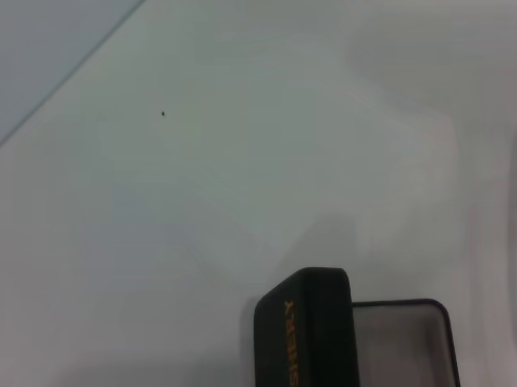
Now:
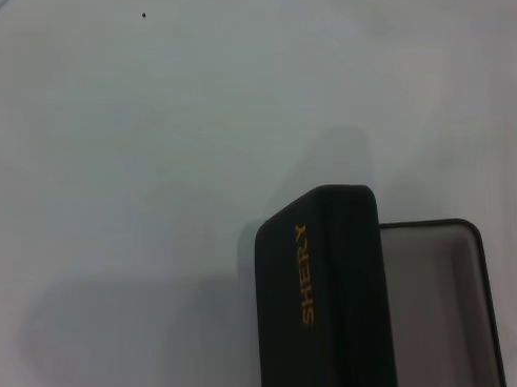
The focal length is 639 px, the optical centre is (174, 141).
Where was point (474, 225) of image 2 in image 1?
[442, 305]
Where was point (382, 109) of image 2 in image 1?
[366, 201]
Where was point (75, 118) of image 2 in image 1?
[99, 201]
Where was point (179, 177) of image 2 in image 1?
[189, 256]
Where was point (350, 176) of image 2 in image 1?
[337, 259]
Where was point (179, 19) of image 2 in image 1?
[192, 117]
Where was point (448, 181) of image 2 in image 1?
[422, 266]
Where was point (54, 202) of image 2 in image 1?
[78, 276]
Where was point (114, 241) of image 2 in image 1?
[130, 312]
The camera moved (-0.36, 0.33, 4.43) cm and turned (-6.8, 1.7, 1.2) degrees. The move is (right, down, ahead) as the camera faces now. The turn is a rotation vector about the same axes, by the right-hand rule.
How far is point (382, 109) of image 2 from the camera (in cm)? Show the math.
In image 1: (366, 201)
Lens distortion: small
With the camera's turn undone = (366, 201) rotated by (6.8, -1.7, -1.2) degrees = (345, 121)
Disparity in x = 345 − 382 = -37 px
Pixels from centre = 345 − 174 = 171 px
Depth = (focal length × move right − pixels from centre × move ahead) ÷ disparity = (639 × (-0.36) − 171 × 4.43) ÷ (-37) = (-230.04 − 757.53) ÷ (-37) = -987.57 ÷ (-37) = 26.7 cm
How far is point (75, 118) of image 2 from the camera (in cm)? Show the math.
In image 1: (99, 201)
Lens distortion: small
With the camera's turn undone = (99, 201) rotated by (6.8, -1.7, -1.2) degrees = (81, 127)
Disparity in y = 127 − 118 = 9 px, too small to triangulate
Estimated depth ≈ 30.3 cm
